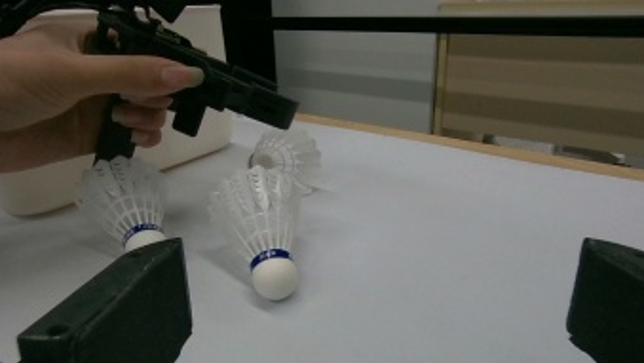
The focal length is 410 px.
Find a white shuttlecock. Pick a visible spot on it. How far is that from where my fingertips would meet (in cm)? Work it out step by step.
Where the fingertips would meet: pixel (373, 251), depth: about 11.2 cm
White shuttlecock: pixel (118, 189), depth: about 27.7 cm
Forward = object depth - fingertip depth = 27.7 - 11.2 = 16.5 cm
Right of the fingertips: about -15.8 cm
Down from the fingertips: about -3.2 cm
Straight-line distance = sqrt(forward^2 + right^2 + down^2) = sqrt(16.5^2 + (-15.8)^2 + (-3.2)^2) = 23.1 cm
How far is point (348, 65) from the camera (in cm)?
161.9
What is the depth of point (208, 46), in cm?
41.2
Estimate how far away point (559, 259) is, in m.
0.263
